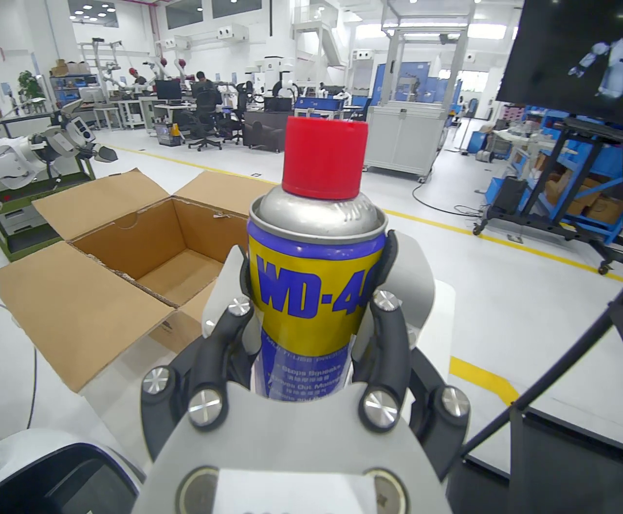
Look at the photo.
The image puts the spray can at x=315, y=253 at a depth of eighty-three millimetres.
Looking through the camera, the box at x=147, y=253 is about five hundred thirty-six millimetres away.
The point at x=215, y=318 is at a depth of eighty-five millimetres.
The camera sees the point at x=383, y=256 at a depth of ninety-eight millimetres.
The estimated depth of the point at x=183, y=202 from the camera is five hundred forty millimetres.
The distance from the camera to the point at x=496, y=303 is one thousand three hundred sixty-nine millimetres.
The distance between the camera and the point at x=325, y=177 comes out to eighty-three millimetres.
